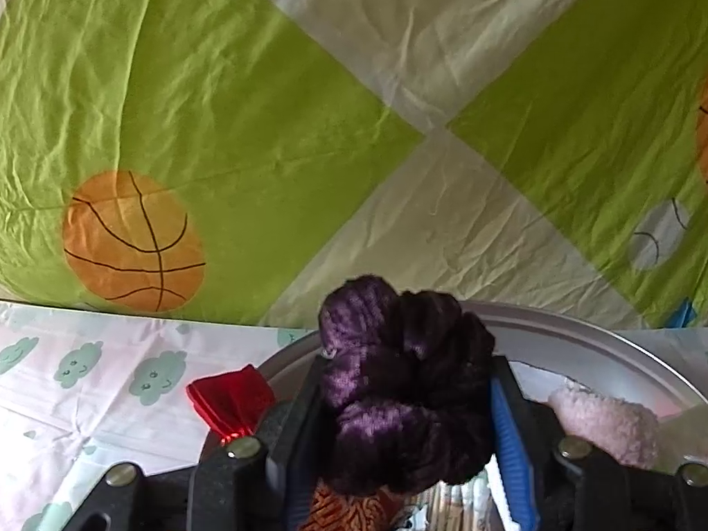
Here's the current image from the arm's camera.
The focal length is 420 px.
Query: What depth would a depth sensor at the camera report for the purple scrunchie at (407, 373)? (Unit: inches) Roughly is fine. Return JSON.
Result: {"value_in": 4}
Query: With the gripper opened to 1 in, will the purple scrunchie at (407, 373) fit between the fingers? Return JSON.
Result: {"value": false}
